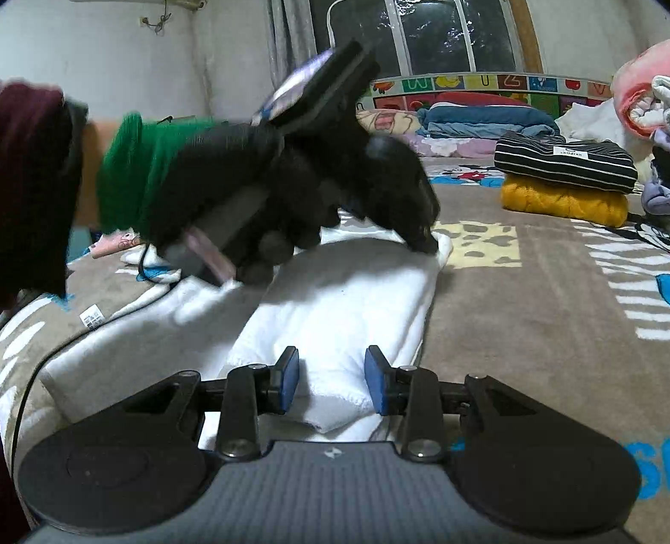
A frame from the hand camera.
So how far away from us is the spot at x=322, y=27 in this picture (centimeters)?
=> 150.3cm
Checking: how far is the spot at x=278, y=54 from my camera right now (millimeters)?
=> 1538mm
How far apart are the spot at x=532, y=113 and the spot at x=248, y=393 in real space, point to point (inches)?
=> 53.4in
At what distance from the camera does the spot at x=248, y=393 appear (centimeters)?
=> 7.9cm
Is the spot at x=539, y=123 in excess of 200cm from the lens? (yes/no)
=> No
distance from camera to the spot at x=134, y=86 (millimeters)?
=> 1485mm
